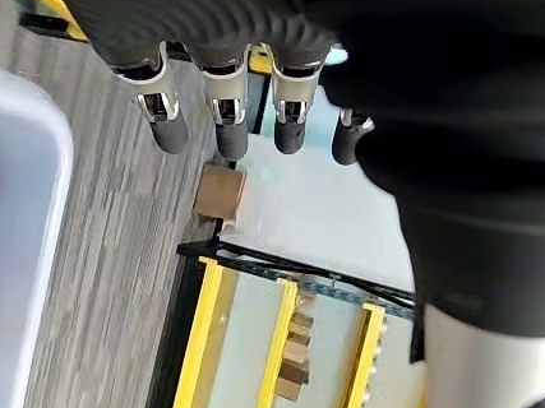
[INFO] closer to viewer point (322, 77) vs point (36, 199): Point (322, 77)
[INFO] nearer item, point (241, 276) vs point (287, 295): Point (287, 295)
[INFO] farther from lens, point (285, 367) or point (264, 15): Point (285, 367)
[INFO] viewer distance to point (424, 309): 6.8 cm
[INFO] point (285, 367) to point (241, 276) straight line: 41.3 cm
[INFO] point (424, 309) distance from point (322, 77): 4.4 cm
